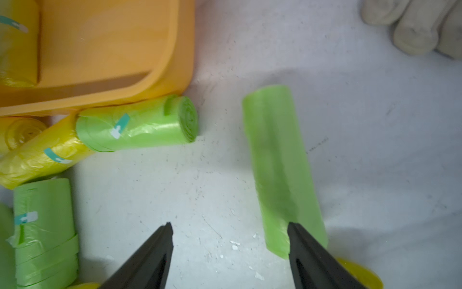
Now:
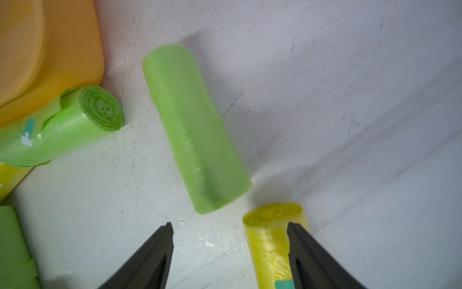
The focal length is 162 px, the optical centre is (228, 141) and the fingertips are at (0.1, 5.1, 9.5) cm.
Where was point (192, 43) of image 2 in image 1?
[284, 79]
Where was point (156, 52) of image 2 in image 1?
[264, 91]
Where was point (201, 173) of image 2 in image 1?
[282, 212]
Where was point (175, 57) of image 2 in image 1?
[279, 98]
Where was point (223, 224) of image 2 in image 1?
[278, 261]
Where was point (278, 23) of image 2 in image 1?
[378, 83]
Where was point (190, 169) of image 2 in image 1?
[273, 206]
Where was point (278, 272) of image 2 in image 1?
out of view
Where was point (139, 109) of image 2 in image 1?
[214, 125]
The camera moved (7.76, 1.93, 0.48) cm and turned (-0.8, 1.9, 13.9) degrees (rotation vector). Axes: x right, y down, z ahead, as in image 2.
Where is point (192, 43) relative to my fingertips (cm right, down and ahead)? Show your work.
Match in image 1: (284, 79)
Lens distortion: small
Corrected for the turn = (284, 79) rotated by (0.8, -1.9, -13.9) degrees = (262, 66)
Parallax in x = 262 − 192 = 70 px
Pixels from centre = 262 − 228 = 34 px
Depth = (focal length × move right − pixels from centre × move ahead) / parallax = (162 × 7.76 − 34 × 0.48) / 70 = (1257.12 − 16.32) / 70 = 1240.8 / 70 = 17.7 cm
Right of the camera ≈ -3.9 cm
Down from the camera ≈ -9.9 cm
From the fingertips = (right, down, depth) − fingertips = (-3.9, -9.9, 17.7) − (0.1, 5.1, 9.5) = (-4.0, -15.0, 8.2) cm
Between the fingers? no
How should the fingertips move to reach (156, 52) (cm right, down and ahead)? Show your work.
Match in image 1: (264, 91)
Lens distortion: small
Corrected for the turn = (264, 91) rotated by (0.8, -1.9, -13.9) degrees = (245, 82)
Parallax in x = 245 − 156 = 89 px
Pixels from centre = 245 − 228 = 17 px
Depth = (focal length × move right − pixels from centre × move ahead) / parallax = (162 × 7.76 − 17 × 0.48) / 89 = (1257.12 − 8.16) / 89 = 1248.96 / 89 = 14.0 cm
Right of the camera ≈ -6.2 cm
Down from the camera ≈ -7.1 cm
From the fingertips = (right, down, depth) − fingertips = (-6.2, -7.1, 14.0) − (0.1, 5.1, 9.5) = (-6.3, -12.2, 4.5) cm
Between the fingers? no
